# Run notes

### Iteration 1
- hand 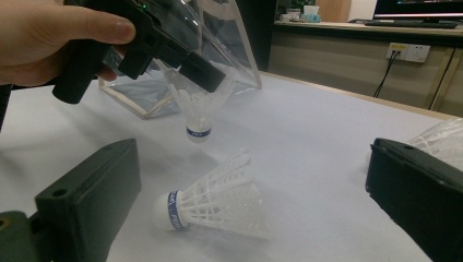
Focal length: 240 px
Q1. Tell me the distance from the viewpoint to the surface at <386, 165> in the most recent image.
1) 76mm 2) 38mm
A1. 1


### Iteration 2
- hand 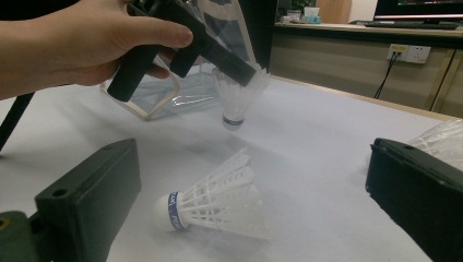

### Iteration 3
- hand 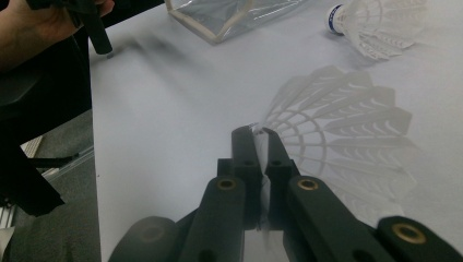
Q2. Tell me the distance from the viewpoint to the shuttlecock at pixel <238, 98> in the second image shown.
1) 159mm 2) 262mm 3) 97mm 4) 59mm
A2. 2

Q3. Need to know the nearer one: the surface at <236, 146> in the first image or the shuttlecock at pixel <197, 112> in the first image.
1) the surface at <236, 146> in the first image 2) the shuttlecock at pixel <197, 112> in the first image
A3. 2

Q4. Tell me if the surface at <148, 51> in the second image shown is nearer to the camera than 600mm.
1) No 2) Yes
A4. 2

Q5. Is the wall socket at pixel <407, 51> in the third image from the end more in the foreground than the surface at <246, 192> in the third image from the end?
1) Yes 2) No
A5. 2

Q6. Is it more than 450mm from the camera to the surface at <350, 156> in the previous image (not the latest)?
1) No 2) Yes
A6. 1

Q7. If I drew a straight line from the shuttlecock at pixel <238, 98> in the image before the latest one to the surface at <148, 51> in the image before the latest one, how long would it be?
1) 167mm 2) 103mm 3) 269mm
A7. 2

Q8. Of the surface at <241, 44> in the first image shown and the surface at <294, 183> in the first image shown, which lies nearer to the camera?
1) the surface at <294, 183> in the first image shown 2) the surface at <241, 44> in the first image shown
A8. 1

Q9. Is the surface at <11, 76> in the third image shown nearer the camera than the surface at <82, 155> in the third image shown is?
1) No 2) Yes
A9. 2

